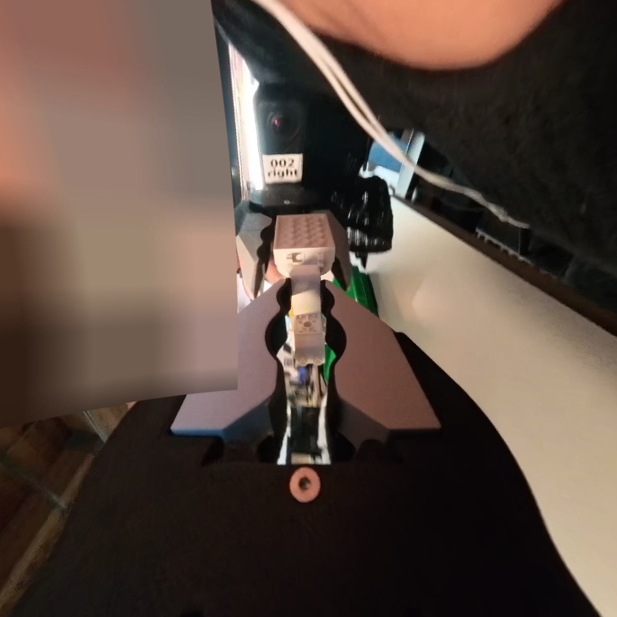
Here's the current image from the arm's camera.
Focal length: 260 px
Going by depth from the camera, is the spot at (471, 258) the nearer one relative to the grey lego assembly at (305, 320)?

No

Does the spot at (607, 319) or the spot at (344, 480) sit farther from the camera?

The spot at (607, 319)

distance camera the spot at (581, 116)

8.2 centimetres

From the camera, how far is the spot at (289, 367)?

195.3 centimetres

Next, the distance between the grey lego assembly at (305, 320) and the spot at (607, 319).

20.6 centimetres

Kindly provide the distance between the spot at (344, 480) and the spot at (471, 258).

32.7 centimetres

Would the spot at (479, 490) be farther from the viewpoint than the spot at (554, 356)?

No

